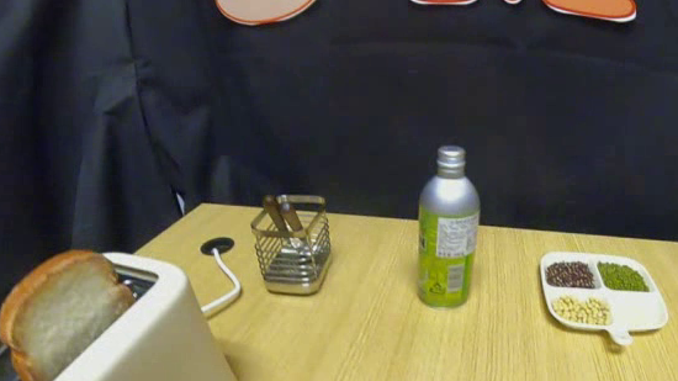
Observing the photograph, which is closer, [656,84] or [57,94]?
[656,84]

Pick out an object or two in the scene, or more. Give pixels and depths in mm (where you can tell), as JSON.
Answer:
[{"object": "wire holder", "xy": [294, 242]}, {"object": "wooden table", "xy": [369, 360], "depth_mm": 350}, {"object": "silver-and-green bottle", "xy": [450, 231], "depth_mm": 378}, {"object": "white cable", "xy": [236, 290]}]

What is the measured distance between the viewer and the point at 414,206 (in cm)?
73.1

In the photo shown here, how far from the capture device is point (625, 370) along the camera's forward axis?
278 millimetres

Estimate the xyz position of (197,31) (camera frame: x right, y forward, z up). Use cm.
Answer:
(-31.4, 79.0, 40.8)

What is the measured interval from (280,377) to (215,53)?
745 millimetres

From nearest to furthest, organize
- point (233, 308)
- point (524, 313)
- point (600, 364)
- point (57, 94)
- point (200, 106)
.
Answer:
1. point (600, 364)
2. point (524, 313)
3. point (233, 308)
4. point (57, 94)
5. point (200, 106)

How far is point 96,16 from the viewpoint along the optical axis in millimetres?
708

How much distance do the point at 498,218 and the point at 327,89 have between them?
0.402 meters

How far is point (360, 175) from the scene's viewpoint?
29.97 inches

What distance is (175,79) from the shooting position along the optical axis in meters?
0.859

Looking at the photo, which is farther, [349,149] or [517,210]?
[349,149]

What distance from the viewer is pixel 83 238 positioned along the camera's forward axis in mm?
772

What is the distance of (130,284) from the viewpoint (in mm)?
246

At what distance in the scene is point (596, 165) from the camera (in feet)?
1.798

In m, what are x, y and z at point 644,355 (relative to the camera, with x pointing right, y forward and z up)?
(0.308, 0.289, -0.182)

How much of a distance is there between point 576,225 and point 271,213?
51.1 centimetres

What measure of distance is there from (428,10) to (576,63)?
24.2 centimetres
